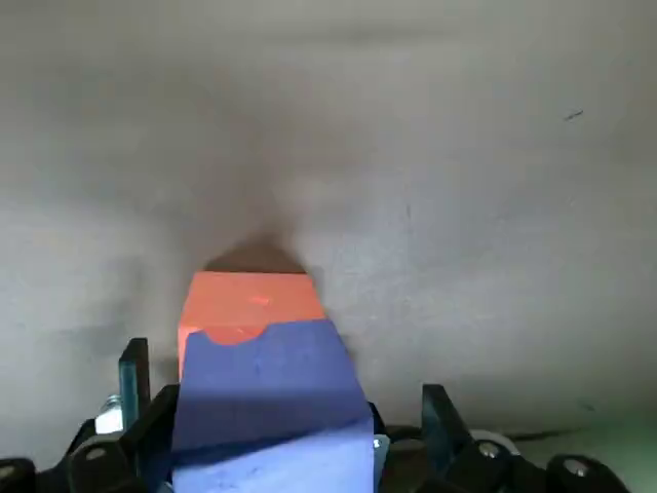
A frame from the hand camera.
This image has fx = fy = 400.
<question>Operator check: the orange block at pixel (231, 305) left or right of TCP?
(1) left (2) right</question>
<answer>(1)</answer>
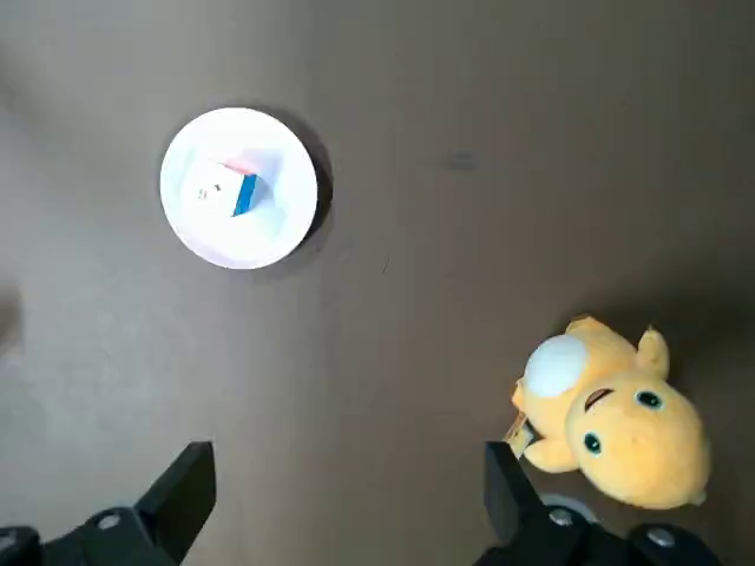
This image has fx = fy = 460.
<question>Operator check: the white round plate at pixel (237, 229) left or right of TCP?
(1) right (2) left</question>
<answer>(2)</answer>
